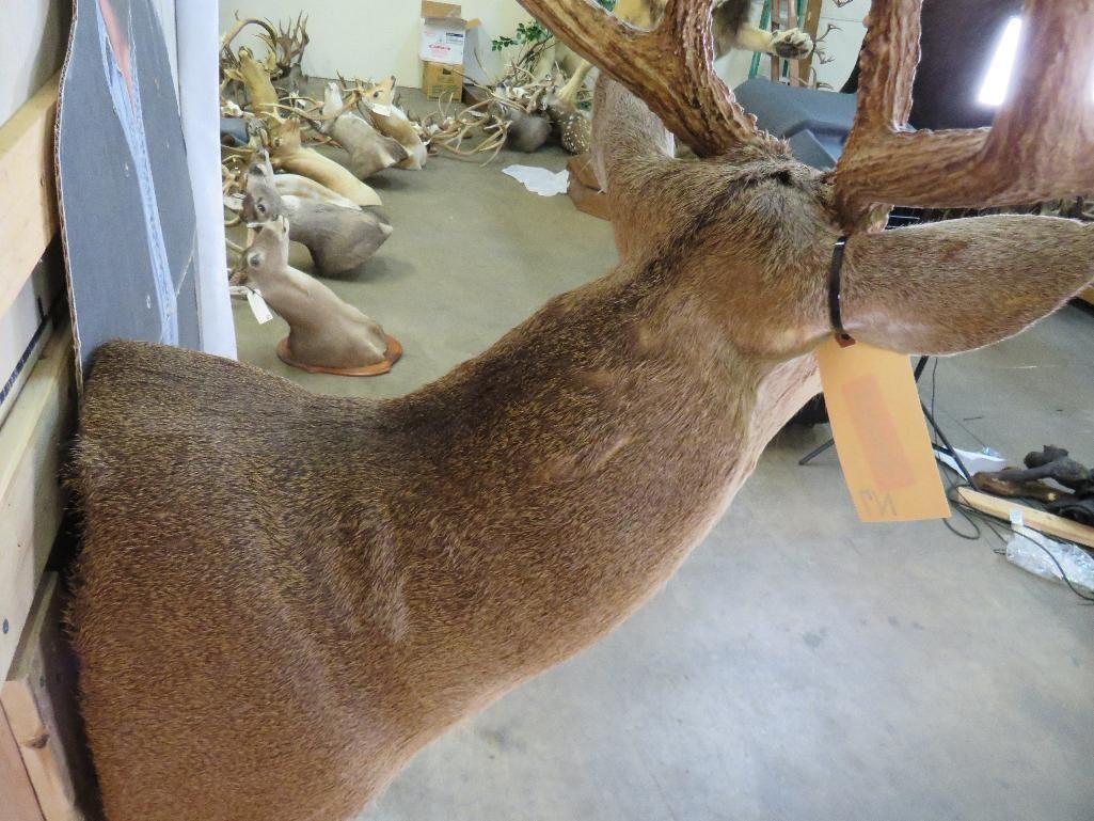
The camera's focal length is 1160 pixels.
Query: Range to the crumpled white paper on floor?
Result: 143 inches
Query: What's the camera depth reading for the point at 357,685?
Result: 30 inches
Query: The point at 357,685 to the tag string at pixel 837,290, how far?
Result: 16 inches
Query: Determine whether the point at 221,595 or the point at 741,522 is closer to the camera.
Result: the point at 221,595
